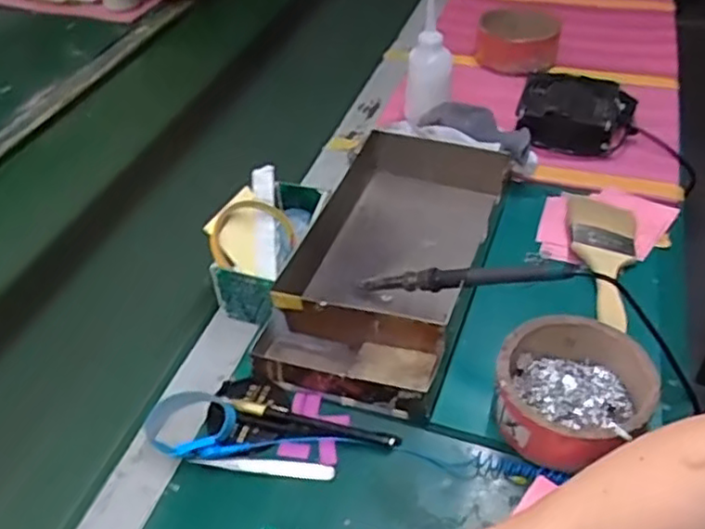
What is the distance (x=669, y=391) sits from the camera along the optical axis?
1.905 ft

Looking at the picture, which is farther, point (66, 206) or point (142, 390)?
point (66, 206)

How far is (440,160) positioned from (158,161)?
34.1cm

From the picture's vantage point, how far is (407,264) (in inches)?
27.84

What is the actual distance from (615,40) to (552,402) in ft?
2.56

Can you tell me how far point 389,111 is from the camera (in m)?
0.91

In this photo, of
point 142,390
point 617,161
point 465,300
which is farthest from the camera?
point 617,161

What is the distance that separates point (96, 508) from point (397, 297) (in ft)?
1.01

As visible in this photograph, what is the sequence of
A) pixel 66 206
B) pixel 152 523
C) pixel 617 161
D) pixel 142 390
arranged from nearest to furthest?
pixel 152 523 < pixel 142 390 < pixel 617 161 < pixel 66 206

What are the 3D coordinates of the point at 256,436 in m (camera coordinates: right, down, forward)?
(-0.078, 0.141, 0.557)

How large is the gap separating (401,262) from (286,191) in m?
0.14

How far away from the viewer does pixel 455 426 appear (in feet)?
1.83

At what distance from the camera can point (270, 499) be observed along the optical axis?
52.0 cm

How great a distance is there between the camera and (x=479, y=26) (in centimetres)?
101.4

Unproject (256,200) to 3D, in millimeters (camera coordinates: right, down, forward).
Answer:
(-94, -62, 671)

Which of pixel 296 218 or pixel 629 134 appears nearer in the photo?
pixel 296 218

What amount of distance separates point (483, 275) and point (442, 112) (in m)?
0.30

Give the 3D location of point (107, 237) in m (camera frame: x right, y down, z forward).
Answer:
(-0.272, -0.030, 0.765)

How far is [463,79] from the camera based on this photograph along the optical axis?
1.01 m

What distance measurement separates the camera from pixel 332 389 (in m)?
0.57

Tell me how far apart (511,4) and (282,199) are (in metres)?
0.75

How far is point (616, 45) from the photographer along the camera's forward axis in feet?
3.61

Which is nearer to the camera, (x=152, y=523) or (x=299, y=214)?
(x=152, y=523)
